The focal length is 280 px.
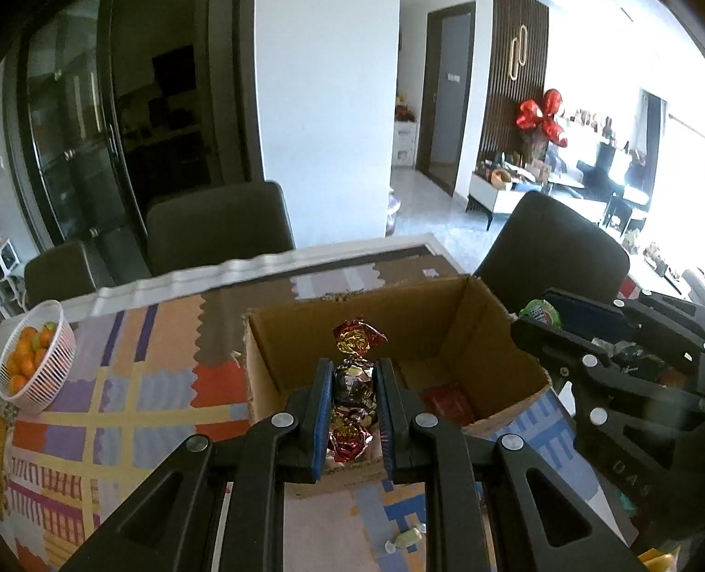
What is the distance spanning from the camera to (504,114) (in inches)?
71.90

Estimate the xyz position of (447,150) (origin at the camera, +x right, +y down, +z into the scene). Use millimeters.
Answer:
(1124, -1621, 2970)

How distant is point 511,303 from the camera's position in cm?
70.2

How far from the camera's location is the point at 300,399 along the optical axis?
0.090 meters

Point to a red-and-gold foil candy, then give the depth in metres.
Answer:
[355, 383], 0.105 metres

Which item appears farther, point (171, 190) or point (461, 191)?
point (171, 190)

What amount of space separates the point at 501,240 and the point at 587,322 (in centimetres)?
68.7

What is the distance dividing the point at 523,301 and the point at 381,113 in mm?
966

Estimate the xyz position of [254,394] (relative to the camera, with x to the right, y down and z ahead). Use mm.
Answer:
(-70, 77, 184)

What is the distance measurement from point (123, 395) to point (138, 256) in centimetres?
142.0

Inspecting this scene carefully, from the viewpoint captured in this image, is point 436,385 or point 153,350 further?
point 153,350

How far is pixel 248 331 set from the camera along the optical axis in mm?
220

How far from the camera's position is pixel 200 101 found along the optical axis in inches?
40.39

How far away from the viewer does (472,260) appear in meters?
1.840

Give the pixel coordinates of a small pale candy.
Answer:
(405, 541)

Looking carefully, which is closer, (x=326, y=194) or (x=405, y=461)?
(x=405, y=461)

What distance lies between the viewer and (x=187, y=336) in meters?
0.394

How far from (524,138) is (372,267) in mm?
2429

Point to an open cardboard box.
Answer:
(495, 323)

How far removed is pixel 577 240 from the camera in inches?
20.69
